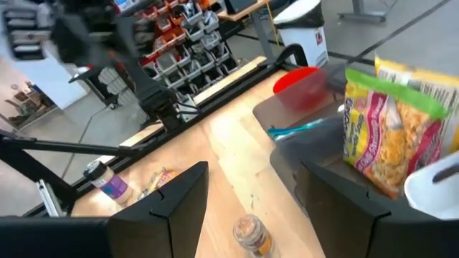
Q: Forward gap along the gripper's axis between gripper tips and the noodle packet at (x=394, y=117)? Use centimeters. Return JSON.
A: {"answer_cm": 13.7}
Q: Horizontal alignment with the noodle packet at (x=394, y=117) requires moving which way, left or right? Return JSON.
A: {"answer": "right"}
